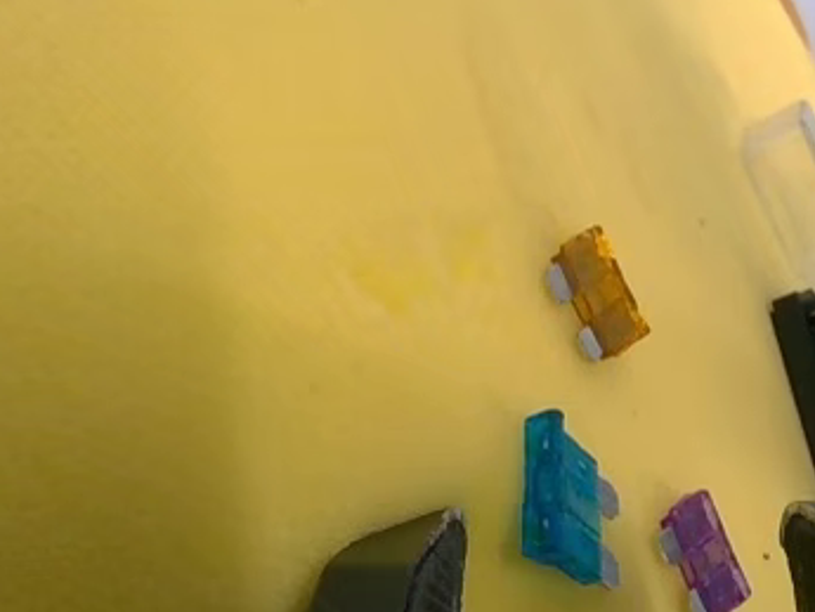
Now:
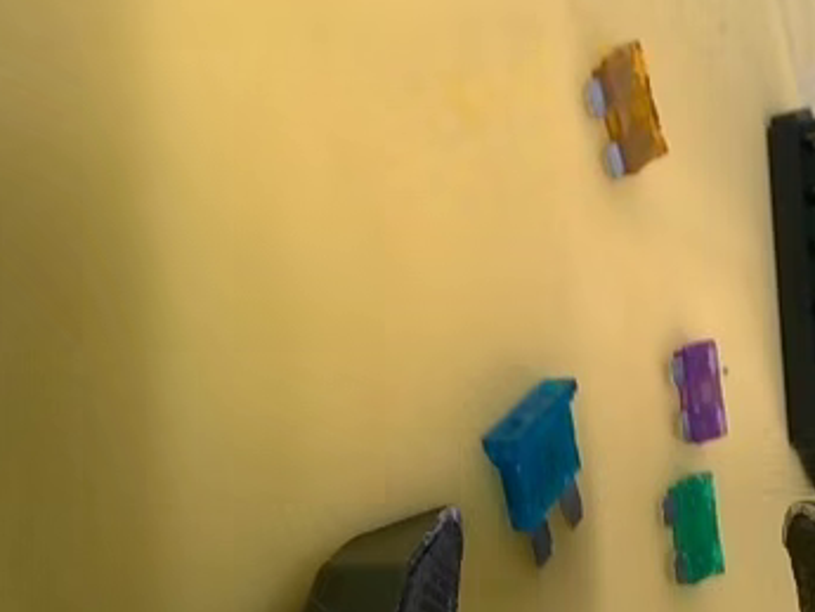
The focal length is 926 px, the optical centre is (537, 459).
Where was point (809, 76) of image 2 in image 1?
[805, 263]
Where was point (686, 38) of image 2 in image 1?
[659, 230]
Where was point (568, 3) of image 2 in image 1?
[514, 197]
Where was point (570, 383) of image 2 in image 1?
moved
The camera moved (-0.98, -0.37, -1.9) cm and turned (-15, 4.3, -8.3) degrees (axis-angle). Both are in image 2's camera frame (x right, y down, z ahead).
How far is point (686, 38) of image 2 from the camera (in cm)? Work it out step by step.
Same point in image 1: (659, 230)
Lens distortion: small
Corrected for the turn = (659, 230) rotated by (15, -4.3, 8.3) degrees = (651, -30)
Shift in y = -30 − 38 = -68 px
Pixels from centre = -30 − 459 = -489 px
Depth = (focal length × move down − pixels from centre × move ahead) ÷ shift = (926 × (-0.37) − (-489) × (-1.9)) ÷ (-68) = (-342.62 − 929.1) ÷ (-68) = -1271.72 ÷ (-68) = 18.7 cm
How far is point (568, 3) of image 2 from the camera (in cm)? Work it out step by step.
Same point in image 1: (514, 197)
Lens distortion: small
Corrected for the turn = (514, 197) rotated by (15, -4.3, 8.3) degrees = (499, -100)
Shift in y = -100 − 3 = -103 px
Pixels from centre = -100 − 459 = -559 px
Depth = (focal length × move down − pixels from centre × move ahead) ÷ shift = (926 × (-0.37) − (-559) × (-1.9)) ÷ (-103) = (-342.62 − 1062.1) ÷ (-103) = -1404.72 ÷ (-103) = 13.6 cm
